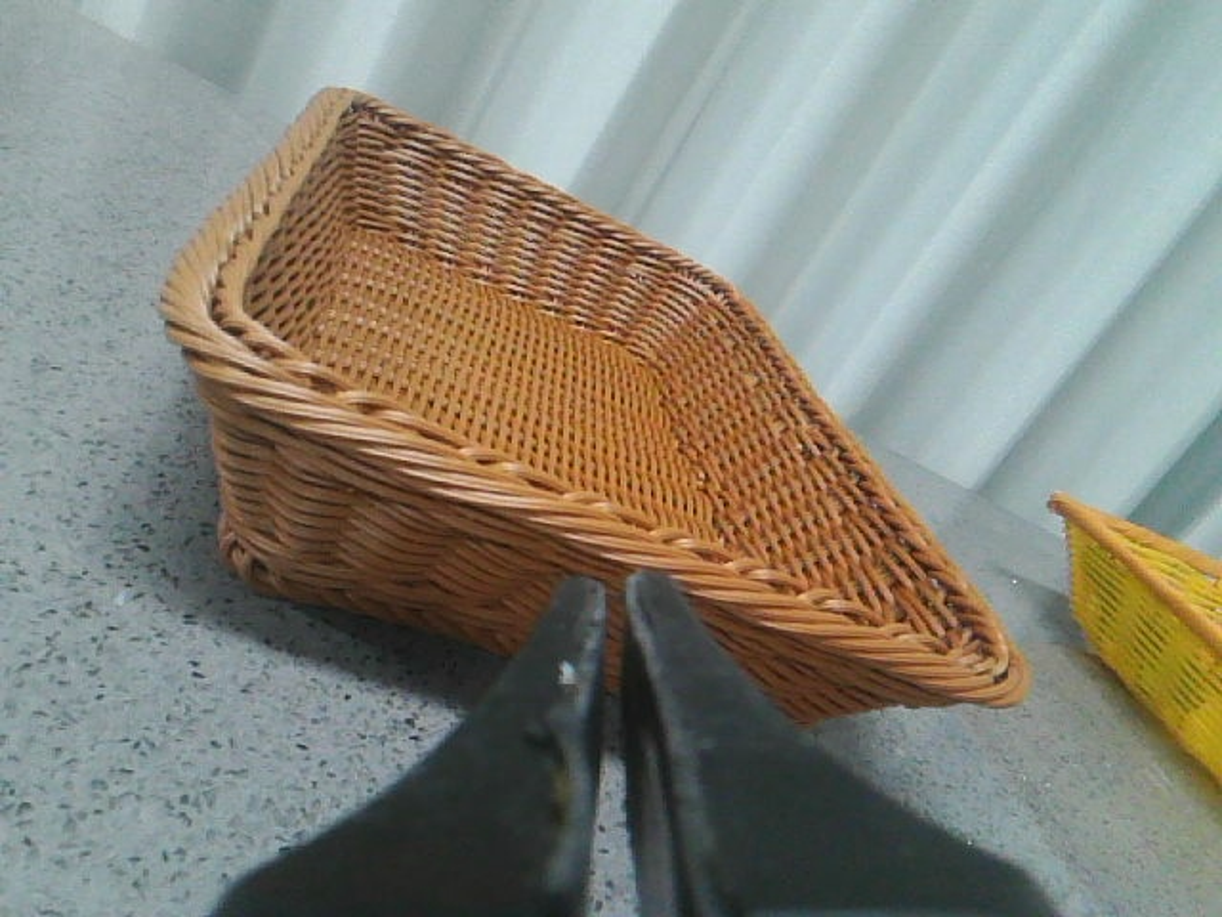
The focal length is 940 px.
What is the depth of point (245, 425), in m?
0.186
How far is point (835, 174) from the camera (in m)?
0.688
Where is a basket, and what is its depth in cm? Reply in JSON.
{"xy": [478, 392], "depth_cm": 36.0}
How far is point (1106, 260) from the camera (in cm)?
72.3
